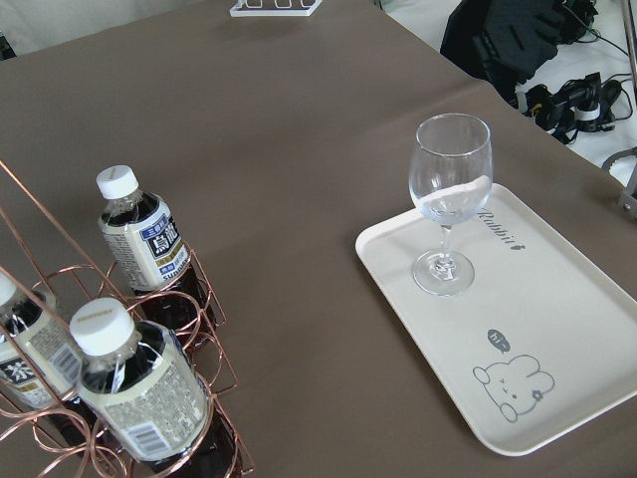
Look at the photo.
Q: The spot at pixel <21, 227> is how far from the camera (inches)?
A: About 28.9 in from the camera.
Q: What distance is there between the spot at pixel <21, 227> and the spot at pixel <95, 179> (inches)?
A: About 5.4 in, straight-line.
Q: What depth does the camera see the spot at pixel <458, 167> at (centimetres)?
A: Roughly 39.9 cm.
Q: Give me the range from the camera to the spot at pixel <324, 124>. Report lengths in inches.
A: Roughly 31.5 in.
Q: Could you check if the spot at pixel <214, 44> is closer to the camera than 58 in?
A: yep
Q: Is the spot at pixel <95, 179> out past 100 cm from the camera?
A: nope
